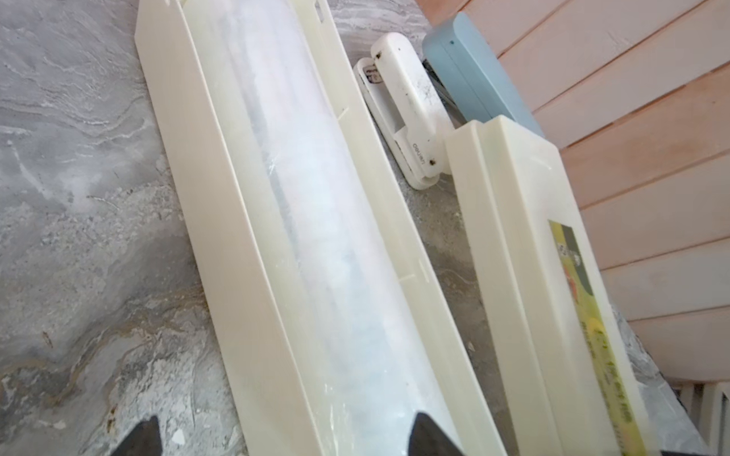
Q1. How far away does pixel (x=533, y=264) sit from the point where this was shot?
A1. Somewhere near 21.1 centimeters.

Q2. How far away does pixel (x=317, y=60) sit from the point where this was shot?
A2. Somewhere near 19.4 centimeters.

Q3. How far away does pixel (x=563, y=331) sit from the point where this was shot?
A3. Somewhere near 20.0 centimeters.

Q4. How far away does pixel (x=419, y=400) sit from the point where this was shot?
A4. Somewhere near 15.4 centimeters.

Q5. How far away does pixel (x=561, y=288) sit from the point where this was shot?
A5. Somewhere near 21.2 centimeters.

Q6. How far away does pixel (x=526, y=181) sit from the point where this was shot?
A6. Somewhere near 23.4 centimeters.

